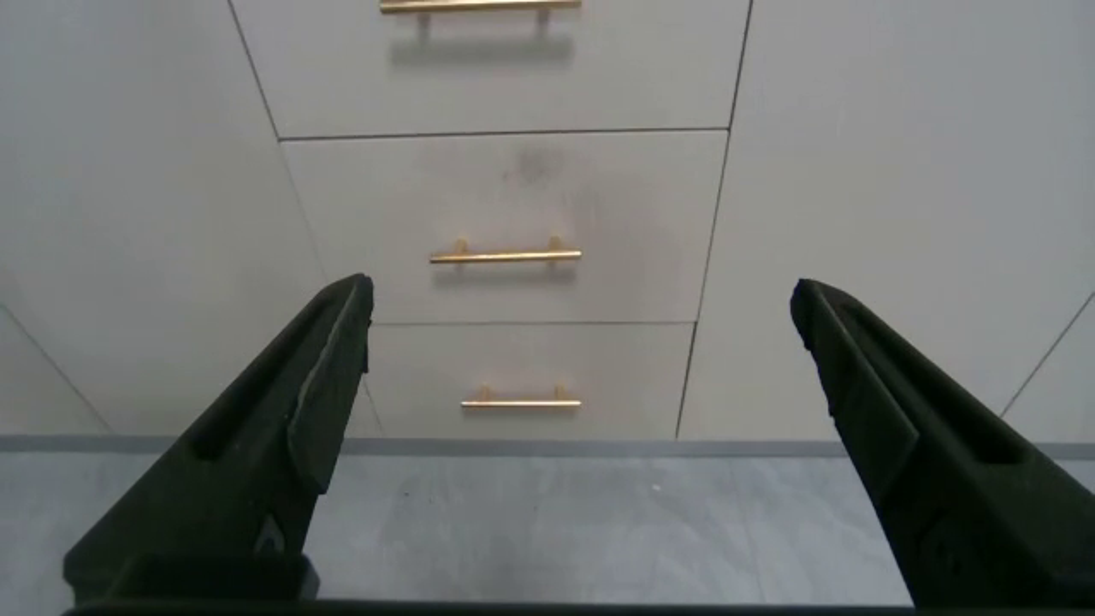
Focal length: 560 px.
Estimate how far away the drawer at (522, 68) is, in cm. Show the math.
Physical size ≈ 40.8 cm
Endpoints: (257, 68), (736, 68)
Size in pixels = 736 - 257 = 479 px
Depth = focal length * physical size / size in pixels = 560 * 40.8 / 479 = 47.7 cm
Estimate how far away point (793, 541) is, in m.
0.728
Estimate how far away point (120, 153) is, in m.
0.526
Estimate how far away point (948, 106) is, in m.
0.484
